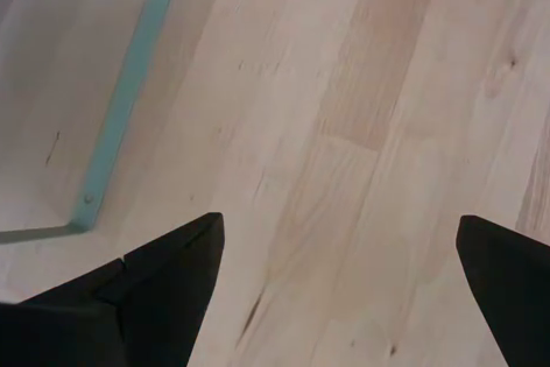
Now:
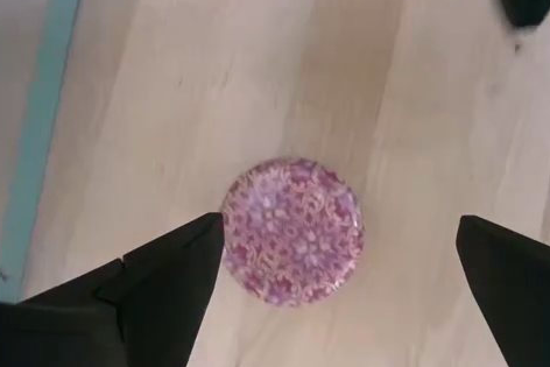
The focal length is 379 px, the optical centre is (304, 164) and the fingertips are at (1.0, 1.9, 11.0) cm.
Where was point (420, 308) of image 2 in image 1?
[413, 267]
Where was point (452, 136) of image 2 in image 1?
[454, 128]
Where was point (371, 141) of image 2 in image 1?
[388, 123]
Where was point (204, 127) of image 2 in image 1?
[255, 103]
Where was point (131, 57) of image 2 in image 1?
[205, 43]
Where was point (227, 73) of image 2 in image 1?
[278, 64]
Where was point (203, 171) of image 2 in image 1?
[251, 138]
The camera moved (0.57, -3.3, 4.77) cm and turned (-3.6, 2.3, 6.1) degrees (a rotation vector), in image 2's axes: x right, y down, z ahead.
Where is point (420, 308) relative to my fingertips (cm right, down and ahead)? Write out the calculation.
Same point in image 1: (413, 267)
Lens distortion: small
With the camera's turn undone = (413, 267) rotated by (3.6, -2.3, -6.1) degrees = (404, 230)
Shift in y = 230 − 308 = -78 px
Pixels from centre = 230 − 164 = 66 px
Depth = (focal length × move down − pixels from centre × move ahead) / shift = (379 × (-3.3) − 66 × 4.77) / (-78) = (-1250.7 − 314.82) / (-78) = -1565.52 / (-78) = 20.1 cm
Right of the camera = (x − centre x) × depth / focal length = (420 − 304) × 20.1 / 379 = 6.2 cm
Down from the camera = (y − centre y) × depth / focal length = (308 − 164) × 20.1 / 379 = 7.6 cm
From the fingertips = (right, down, depth) − fingertips = (6.2, 7.6, 20.1) − (1.0, 1.9, 11.0) = (5.2, 5.7, 9.1) cm
Would closing now pinch that exact spot? no
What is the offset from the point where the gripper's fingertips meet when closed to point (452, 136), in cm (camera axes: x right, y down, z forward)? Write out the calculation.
Same point in image 1: (454, 128)
Lens distortion: small
With the camera's turn undone = (454, 128) rotated by (3.6, -2.3, -6.1) degrees = (432, 90)
Shift in y = 90 − 136 = -46 px
Pixels from centre = 90 − 164 = -74 px
Depth = (focal length × move down − pixels from centre × move ahead) / shift = (379 × (-3.3) − (-74) × 4.77) / (-46) = (-1250.7 − (-352.98)) / (-46) = -897.72 / (-46) = 19.5 cm
Right of the camera = (x − centre x) × depth / focal length = (452 − 304) × 19.5 / 379 = 7.6 cm
Down from the camera = (y − centre y) × depth / focal length = (136 − 164) × 19.5 / 379 = -1.4 cm
From the fingertips = (right, down, depth) − fingertips = (7.6, -1.4, 19.5) − (1.0, 1.9, 11.0) = (6.6, -3.3, 8.5) cm
Would closing now pinch that exact spot? no
